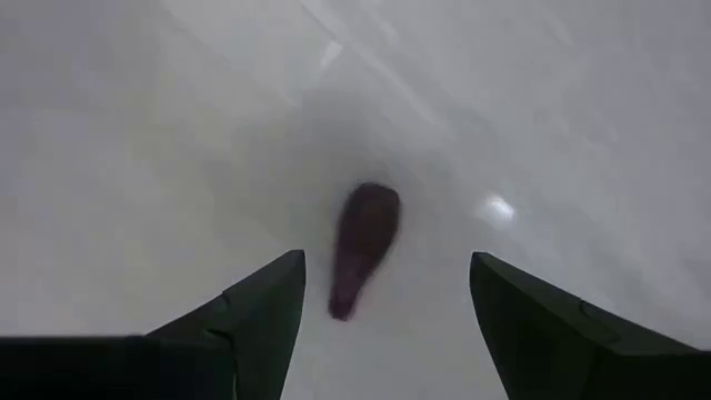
I'd like to know the width of the eggplant. Something like 0.019 m.
How long is the eggplant at its longest point? Roughly 0.056 m at its longest.
